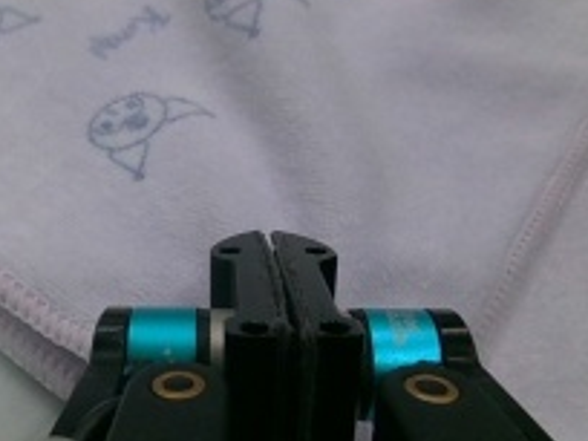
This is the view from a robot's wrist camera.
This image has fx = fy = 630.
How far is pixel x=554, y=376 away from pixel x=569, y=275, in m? 0.035 m.
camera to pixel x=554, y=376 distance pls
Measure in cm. 12.5 cm.
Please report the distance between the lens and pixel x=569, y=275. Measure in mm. 153 mm.
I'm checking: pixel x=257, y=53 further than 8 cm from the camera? Yep.
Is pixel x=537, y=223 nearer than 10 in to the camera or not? Yep.
